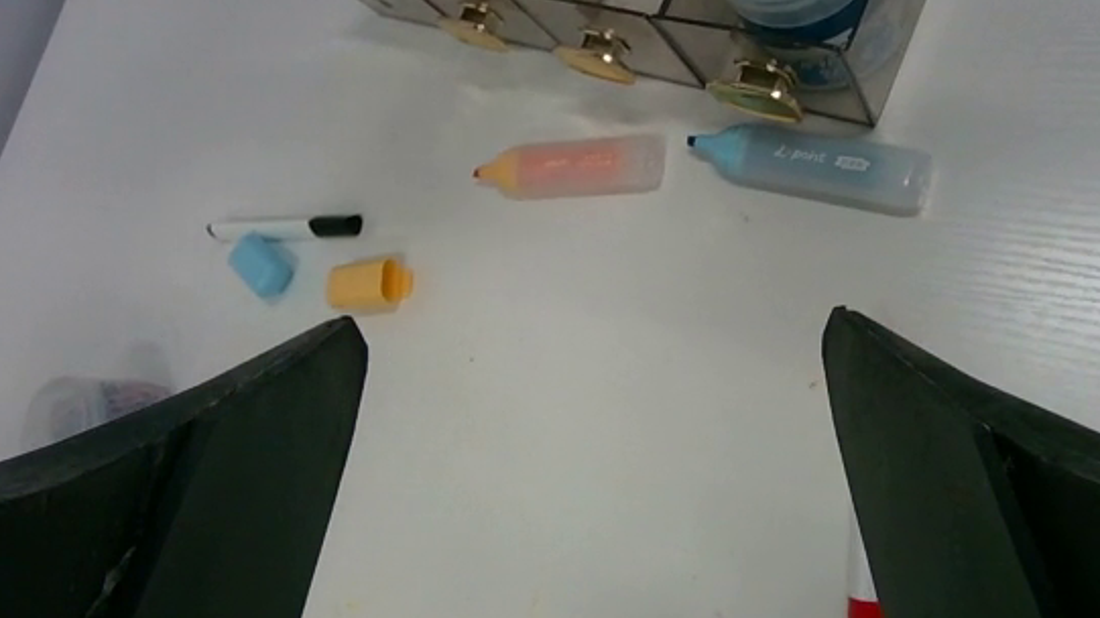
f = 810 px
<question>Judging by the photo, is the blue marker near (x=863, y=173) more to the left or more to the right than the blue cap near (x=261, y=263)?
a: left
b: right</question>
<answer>b</answer>
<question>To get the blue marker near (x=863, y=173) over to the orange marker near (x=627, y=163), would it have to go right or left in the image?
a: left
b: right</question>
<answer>a</answer>
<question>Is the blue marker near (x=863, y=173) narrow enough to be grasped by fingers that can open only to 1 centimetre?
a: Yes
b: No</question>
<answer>b</answer>
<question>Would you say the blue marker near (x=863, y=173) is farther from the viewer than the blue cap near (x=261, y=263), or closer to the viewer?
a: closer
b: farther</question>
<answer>a</answer>
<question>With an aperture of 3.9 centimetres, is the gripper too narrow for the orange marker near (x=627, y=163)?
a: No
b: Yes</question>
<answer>a</answer>
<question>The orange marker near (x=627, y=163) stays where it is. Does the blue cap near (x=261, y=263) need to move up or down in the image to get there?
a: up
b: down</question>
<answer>a</answer>
